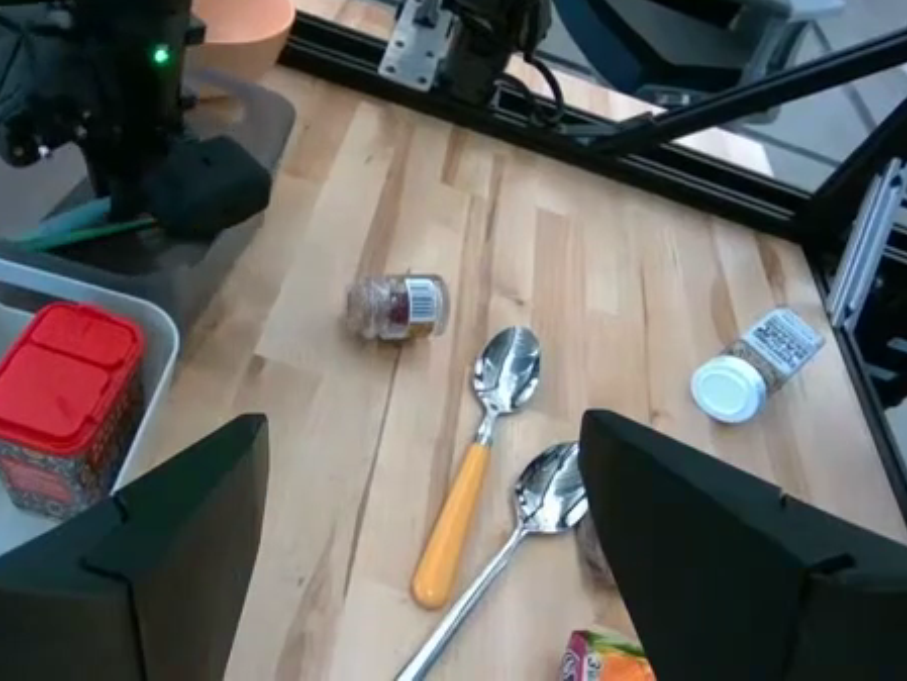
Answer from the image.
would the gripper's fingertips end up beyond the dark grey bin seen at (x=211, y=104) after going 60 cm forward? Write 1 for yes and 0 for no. 1
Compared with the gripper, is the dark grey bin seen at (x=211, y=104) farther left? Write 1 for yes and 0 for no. 1
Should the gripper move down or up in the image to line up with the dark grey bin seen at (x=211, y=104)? up
